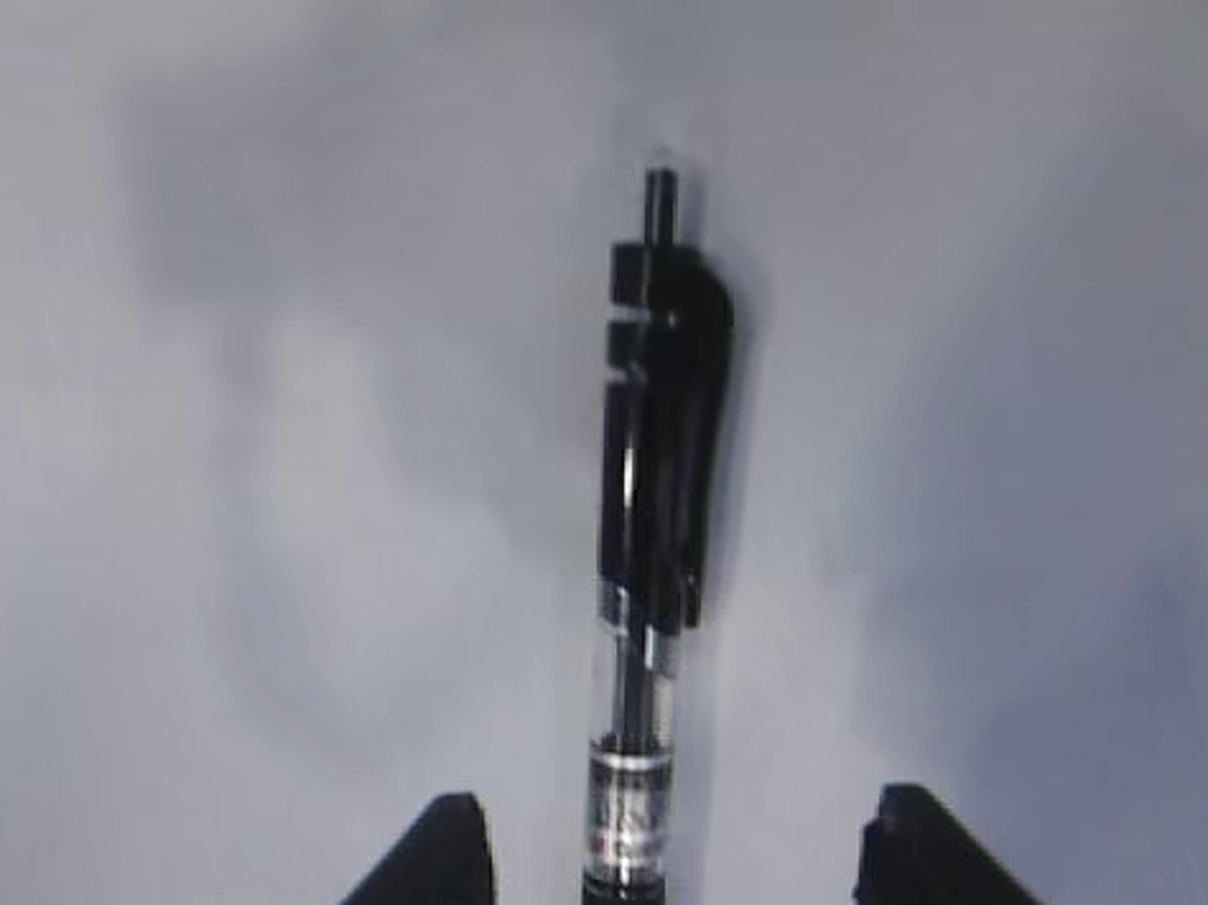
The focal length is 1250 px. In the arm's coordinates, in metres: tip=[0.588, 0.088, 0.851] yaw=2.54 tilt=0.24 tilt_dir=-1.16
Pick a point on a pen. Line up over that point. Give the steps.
Pen: at (643, 768)
Where the gripper would land: (740, 626)
Gap right in the picture ≈ -0.011 m
Gap up in the picture ≈ -0.017 m
Picture right, in the arm's axes = (cos(yaw), sin(yaw)) = (cos(2.54), sin(2.54)) = (-0.824, 0.566)
Picture up, in the arm's axes = (-sin(yaw), cos(yaw)) = (-0.566, -0.824)
Move = gap right × picture right + gap up × picture up = -0.011 × (-0.824, 0.566) + (-0.017) × (-0.566, -0.824) = (0.019, 0.008) m
Target = tip + move = (0.588, 0.088) + (0.019, 0.008) = (0.607, 0.096) m
Length of the move = √(0.019² + 0.008²) = 0.021 m
Lined up already (within 0.02 m)? 0.021 ≥ 0.02, so no
